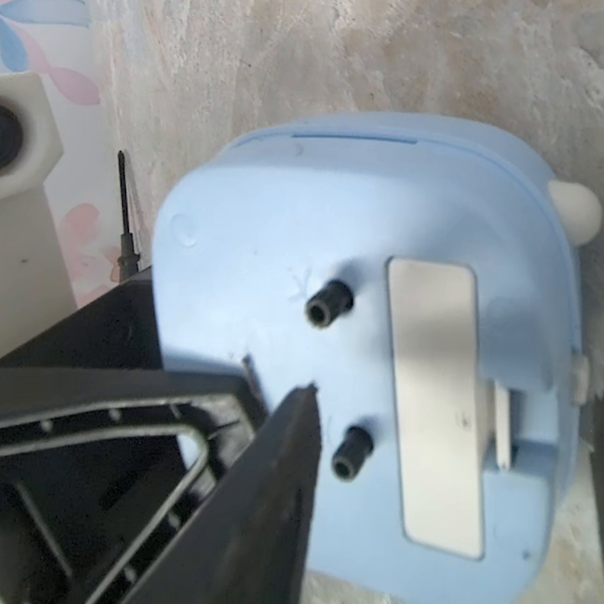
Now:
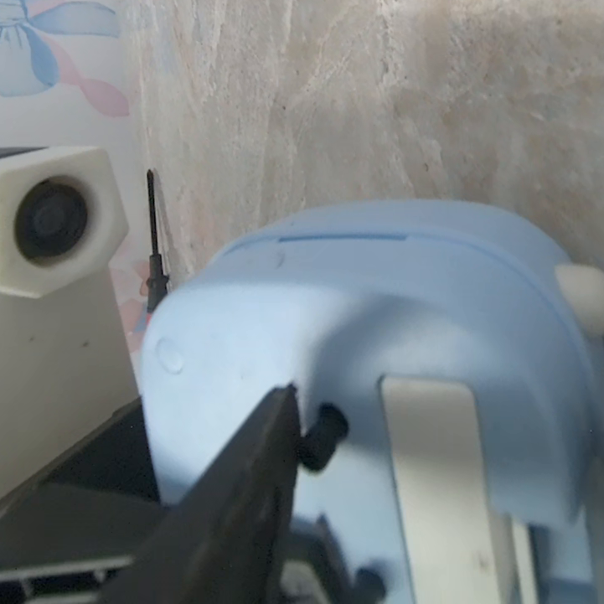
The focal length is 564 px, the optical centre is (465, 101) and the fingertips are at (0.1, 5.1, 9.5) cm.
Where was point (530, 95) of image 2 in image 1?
[450, 18]
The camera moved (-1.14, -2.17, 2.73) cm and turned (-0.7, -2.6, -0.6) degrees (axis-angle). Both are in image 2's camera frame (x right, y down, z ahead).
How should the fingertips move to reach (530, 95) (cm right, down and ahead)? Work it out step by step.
In image 1: (450, 18)
Lens distortion: small, but non-square pixels can throw off triangulation
Estimated depth ≈ 12.5 cm
Right of the camera = (x - centre x) * depth / focal length = (530 - 465) * 12.5 / 564 = 1.4 cm
Down from the camera = (y - centre y) * depth / focal length = (95 - 101) * 12.5 / 564 = -0.1 cm
Offset = (right, down, depth) - fingertips = (1.4, -0.1, 12.5) - (0.1, 5.1, 9.5) = (1.3, -5.2, 3.0) cm
Between the fingers? no
